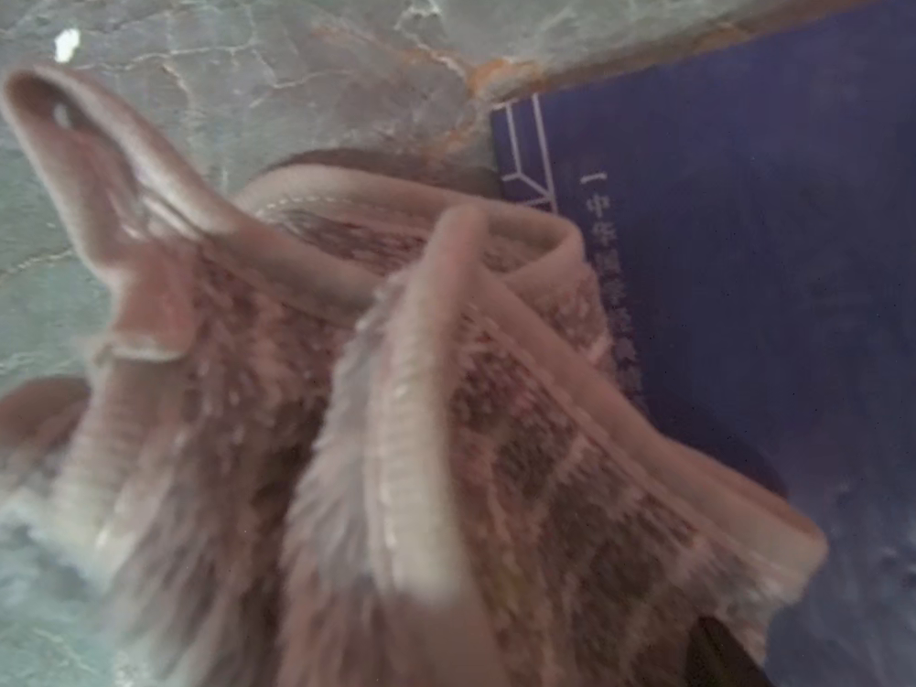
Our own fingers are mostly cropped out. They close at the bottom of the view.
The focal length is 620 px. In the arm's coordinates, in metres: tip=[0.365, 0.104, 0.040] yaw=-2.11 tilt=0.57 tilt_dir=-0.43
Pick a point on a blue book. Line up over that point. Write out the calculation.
Blue book: at (873, 390)
Spot straight below the gripper: (518, 595)
Gap right in the picture ≈ 0.062 m
Gap up in the picture ≈ 0.040 m
Picture right, in the arm's axes = (cos(yaw), sin(yaw)) = (cos(-2.11), sin(-2.11)) = (-0.513, -0.858)
Picture up, in the arm's axes = (-sin(yaw), cos(yaw)) = (0.858, -0.513)
Move = gap right × picture right + gap up × picture up = 0.062 × (-0.513, -0.858) + 0.040 × (0.858, -0.513) = (0.003, -0.074) m
New position = tip + move = (0.365, 0.104) + (0.003, -0.074) = (0.368, 0.030) m
Distance to move = √(0.003² + (-0.074)²) = 0.074 m
Lined up already (within 0.02 m)? 0.074 ≥ 0.02, so no
